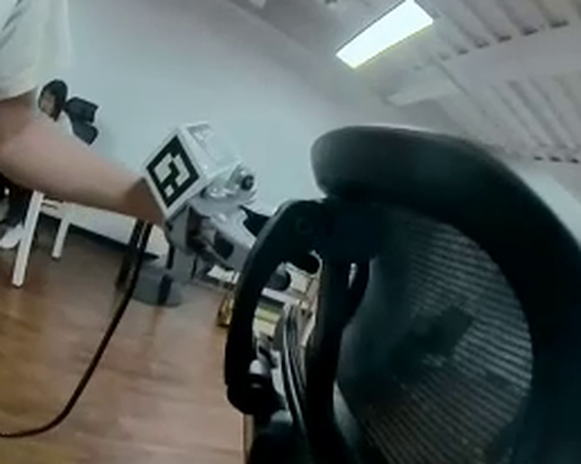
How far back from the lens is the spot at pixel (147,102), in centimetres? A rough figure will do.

390 centimetres.

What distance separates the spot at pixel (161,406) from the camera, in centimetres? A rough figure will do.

164 centimetres.

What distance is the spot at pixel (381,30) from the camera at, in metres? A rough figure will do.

2.23 metres.

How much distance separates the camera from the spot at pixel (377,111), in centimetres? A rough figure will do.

410 centimetres.

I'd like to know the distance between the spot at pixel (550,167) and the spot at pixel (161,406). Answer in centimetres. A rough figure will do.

428 centimetres.

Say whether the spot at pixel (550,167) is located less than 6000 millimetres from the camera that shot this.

Yes.

